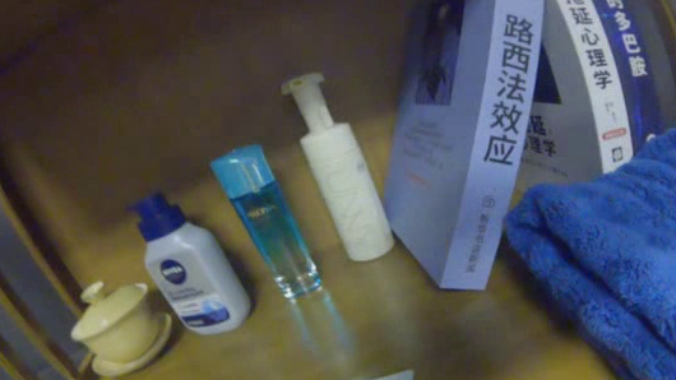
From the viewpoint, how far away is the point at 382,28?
360mm

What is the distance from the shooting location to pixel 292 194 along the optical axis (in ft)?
1.24

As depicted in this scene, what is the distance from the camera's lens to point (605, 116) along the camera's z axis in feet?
0.77

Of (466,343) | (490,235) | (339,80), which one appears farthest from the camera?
(339,80)

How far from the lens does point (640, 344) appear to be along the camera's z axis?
0.12 metres

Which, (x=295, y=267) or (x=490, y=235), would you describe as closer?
(x=490, y=235)

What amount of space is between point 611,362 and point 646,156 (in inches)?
6.40

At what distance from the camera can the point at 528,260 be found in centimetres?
21.2

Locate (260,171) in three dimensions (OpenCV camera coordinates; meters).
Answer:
(-0.055, -0.017, 0.299)

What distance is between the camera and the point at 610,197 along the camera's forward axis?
0.19m

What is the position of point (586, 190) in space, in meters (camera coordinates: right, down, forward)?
(0.134, -0.008, 0.203)

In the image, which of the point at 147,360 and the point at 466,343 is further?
the point at 147,360

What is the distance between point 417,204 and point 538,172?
0.11 metres

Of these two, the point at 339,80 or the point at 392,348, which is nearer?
the point at 392,348

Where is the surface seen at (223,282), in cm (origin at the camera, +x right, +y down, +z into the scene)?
(-8.7, 7.6, 30.0)

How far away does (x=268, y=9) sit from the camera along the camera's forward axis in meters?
0.34

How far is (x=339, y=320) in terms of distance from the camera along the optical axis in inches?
10.74

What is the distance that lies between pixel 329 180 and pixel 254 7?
19.8cm

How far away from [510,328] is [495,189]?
93 mm

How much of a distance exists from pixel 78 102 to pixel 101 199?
111 mm

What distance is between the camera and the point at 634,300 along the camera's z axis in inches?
5.13

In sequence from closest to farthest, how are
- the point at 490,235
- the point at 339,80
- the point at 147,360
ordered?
the point at 490,235
the point at 147,360
the point at 339,80

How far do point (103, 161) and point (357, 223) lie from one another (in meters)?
0.24
